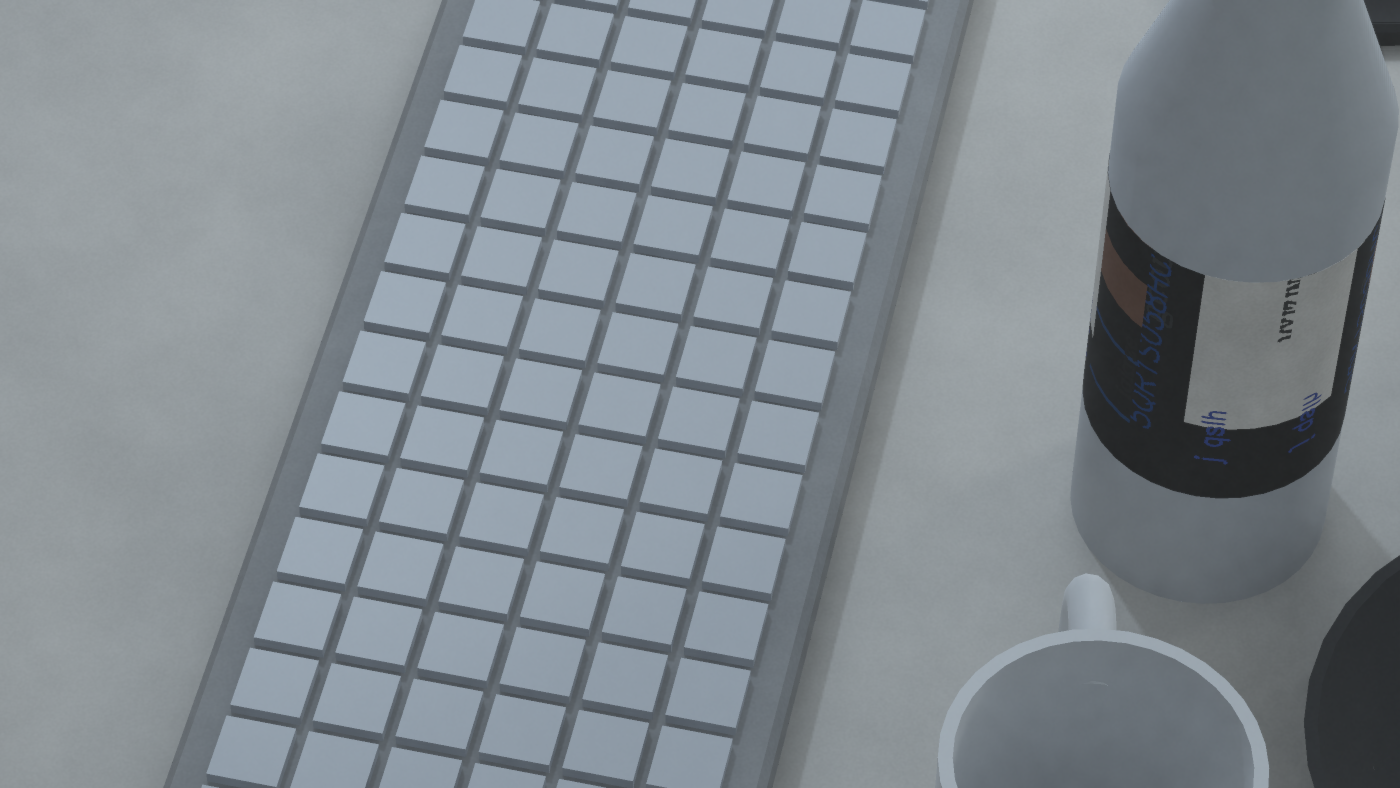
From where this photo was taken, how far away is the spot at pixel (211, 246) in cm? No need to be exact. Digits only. 116
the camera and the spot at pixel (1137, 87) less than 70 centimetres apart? nope
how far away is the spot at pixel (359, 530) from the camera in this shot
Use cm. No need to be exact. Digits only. 108
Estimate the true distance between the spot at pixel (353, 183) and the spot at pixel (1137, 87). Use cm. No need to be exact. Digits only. 25
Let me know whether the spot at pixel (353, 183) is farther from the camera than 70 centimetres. yep
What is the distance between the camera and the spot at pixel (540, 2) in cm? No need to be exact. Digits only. 119
